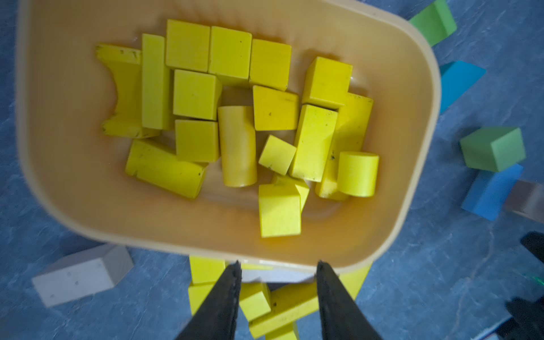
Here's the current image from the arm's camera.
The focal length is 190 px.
vertical end effector jog to the yellow-orange oval plastic tub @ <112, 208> in wrist frame (meters)	up: 0.002
TCP lateral offset to the cylinder @ <237, 128> (meters)	left: 0.029
remaining stroke from the jaw tips to the yellow block @ <153, 164> (meters)	0.082
tool tip to the cylinder @ <237, 128> along axis (meters)	0.084
lateral and vertical gripper move to the yellow block @ <153, 164> (meters)	left: 0.101 / up: 0.017
remaining fingertip advance to the yellow-orange oval plastic tub (meters)	0.048
lateral correction for the yellow-orange oval plastic tub	left
the cylinder @ <237, 128> vertical misalignment, end effector frame (meters)	up: 0.046
